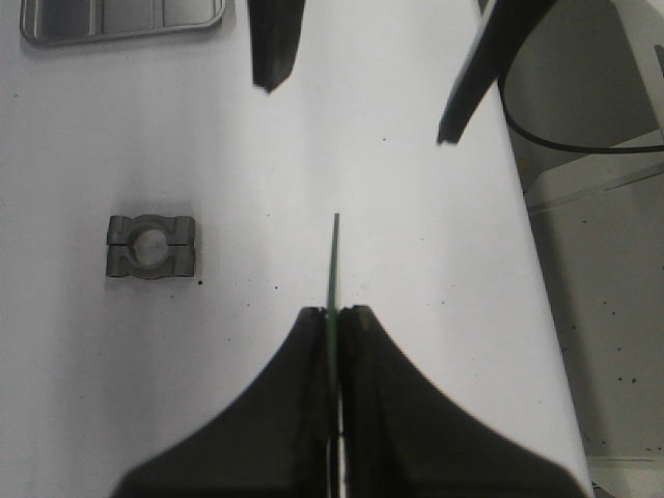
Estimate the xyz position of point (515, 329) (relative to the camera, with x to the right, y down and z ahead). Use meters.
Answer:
(0.112, 0.062, 0.316)

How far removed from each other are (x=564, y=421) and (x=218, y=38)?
341mm

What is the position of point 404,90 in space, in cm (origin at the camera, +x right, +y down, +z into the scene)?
(5.0, -9.7, 36.0)

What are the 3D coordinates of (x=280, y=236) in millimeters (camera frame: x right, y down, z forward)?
(-34, 5, 335)

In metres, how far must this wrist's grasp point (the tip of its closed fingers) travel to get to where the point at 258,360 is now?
0.210

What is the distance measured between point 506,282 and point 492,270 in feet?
0.038

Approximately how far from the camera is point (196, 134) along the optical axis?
1.168 feet

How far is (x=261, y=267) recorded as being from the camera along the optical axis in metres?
0.330

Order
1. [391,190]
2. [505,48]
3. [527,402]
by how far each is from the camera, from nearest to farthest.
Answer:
[505,48], [527,402], [391,190]

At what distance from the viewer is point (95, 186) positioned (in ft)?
1.143

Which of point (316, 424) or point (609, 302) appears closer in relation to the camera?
point (316, 424)

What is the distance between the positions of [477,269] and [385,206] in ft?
0.233

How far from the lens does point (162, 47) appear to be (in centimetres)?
37.4

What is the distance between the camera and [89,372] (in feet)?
1.038

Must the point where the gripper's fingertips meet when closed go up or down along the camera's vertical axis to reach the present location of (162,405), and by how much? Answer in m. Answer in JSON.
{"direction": "down", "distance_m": 0.074}

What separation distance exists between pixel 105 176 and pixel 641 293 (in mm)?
604

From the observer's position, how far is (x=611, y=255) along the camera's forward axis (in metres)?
0.674

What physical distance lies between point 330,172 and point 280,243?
0.059 meters

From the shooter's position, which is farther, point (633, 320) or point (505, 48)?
point (633, 320)

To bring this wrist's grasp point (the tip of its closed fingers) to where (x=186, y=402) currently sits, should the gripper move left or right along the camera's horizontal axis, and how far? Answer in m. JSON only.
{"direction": "left", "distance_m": 0.088}

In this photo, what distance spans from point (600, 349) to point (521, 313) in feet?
1.390

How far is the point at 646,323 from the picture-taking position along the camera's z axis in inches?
24.04

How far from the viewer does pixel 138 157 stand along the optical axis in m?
0.353

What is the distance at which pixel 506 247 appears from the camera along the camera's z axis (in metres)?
0.330

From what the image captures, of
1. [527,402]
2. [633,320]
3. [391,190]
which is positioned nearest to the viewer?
[527,402]

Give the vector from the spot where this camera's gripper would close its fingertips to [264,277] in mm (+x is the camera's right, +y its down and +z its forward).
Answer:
(-44, -1, 212)

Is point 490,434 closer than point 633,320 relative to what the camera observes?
Yes
